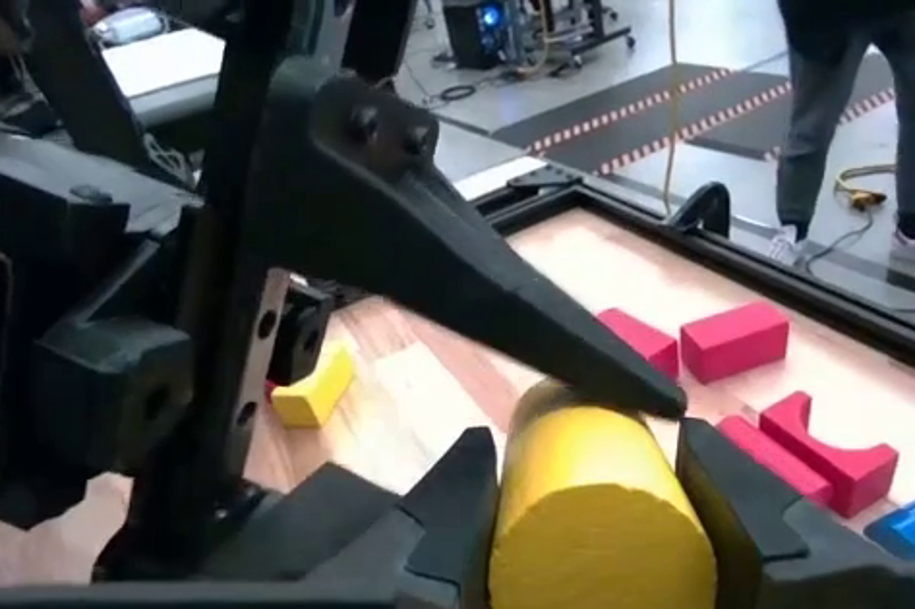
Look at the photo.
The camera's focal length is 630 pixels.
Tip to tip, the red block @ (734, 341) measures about seven centimetres.
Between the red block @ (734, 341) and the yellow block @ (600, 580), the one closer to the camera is the yellow block.
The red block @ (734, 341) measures four centimetres across.
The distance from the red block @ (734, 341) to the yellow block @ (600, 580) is thirty-five centimetres.
